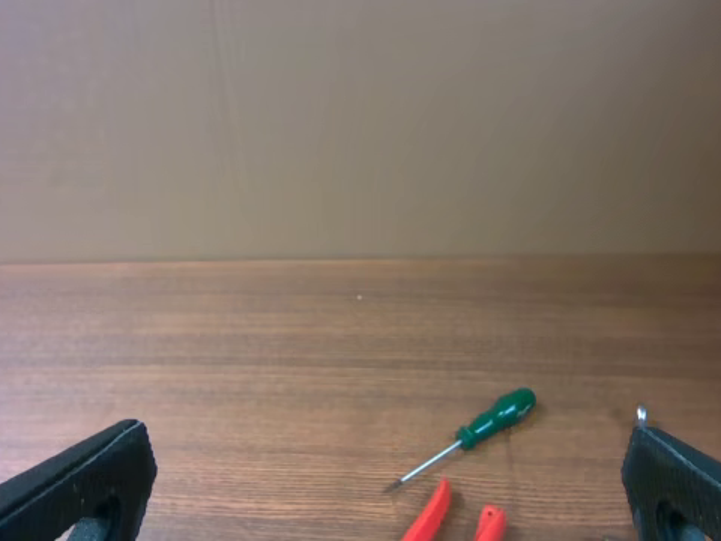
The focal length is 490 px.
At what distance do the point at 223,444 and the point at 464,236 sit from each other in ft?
1.275

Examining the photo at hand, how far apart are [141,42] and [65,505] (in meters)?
0.591

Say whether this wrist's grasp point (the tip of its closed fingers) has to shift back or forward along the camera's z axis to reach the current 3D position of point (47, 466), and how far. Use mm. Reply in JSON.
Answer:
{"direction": "back", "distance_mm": 20}

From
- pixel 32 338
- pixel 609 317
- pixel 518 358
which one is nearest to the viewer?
pixel 518 358

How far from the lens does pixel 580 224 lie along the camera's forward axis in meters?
0.599

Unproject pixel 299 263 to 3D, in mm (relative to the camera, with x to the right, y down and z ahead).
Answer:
(-77, -9, 635)

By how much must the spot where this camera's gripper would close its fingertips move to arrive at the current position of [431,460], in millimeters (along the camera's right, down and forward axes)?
(43, 92, 228)

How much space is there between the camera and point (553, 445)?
1.096 ft

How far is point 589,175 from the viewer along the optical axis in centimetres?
57.0

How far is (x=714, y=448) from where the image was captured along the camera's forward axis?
0.319 metres

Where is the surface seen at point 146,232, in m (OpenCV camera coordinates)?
(-0.280, -0.050, 0.655)

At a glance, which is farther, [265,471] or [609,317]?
[609,317]

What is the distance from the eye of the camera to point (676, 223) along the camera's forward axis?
58.7 centimetres

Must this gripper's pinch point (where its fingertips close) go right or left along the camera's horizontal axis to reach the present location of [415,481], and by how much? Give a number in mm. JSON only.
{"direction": "right", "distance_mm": 31}

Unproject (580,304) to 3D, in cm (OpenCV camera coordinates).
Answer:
(23.4, 3.6, 50.3)

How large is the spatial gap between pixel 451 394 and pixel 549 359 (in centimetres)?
10.1

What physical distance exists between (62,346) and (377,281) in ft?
1.084

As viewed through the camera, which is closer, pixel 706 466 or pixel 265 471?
pixel 706 466

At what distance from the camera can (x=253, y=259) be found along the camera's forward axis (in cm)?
65.8

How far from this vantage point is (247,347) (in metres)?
0.469

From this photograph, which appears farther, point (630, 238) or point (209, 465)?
point (630, 238)

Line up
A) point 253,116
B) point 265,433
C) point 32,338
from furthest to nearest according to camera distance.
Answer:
1. point 253,116
2. point 32,338
3. point 265,433

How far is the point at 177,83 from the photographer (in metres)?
0.566

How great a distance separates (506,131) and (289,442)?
41.4 cm

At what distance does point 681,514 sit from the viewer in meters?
0.075

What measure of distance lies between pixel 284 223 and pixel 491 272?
0.880 ft

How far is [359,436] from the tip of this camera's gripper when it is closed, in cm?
27.4
